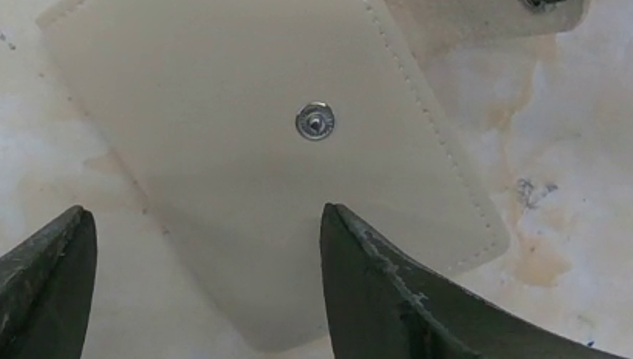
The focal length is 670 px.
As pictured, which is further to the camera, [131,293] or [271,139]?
[131,293]

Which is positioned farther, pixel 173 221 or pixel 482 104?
pixel 482 104

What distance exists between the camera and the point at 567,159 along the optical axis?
22.0 cm

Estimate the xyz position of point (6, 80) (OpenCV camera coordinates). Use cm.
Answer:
(-7.9, -2.5, 15.9)

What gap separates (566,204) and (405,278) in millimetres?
135

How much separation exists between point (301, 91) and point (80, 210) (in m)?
0.055

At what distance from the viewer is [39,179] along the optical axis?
168 millimetres

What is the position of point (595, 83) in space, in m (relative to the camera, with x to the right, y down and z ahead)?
(0.085, -0.030, 0.216)

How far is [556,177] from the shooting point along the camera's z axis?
22.1 cm

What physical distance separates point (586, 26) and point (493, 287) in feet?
0.280

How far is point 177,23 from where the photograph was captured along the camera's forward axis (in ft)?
0.467

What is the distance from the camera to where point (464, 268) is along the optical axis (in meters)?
0.166

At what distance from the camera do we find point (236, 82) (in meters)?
0.147

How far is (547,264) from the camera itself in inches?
8.99

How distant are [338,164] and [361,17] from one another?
0.110ft

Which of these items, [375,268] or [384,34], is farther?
[384,34]

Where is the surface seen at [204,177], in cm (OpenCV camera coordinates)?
(-2.7, 0.0, 15.6)

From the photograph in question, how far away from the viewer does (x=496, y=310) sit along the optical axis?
0.097 metres

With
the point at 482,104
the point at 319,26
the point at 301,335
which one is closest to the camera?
the point at 319,26

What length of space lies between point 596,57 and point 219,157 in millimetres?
128

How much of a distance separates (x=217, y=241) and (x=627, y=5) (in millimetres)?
145

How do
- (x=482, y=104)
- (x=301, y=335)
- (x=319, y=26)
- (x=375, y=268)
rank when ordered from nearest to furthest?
(x=375, y=268) < (x=319, y=26) < (x=301, y=335) < (x=482, y=104)

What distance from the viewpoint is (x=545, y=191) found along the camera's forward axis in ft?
0.725
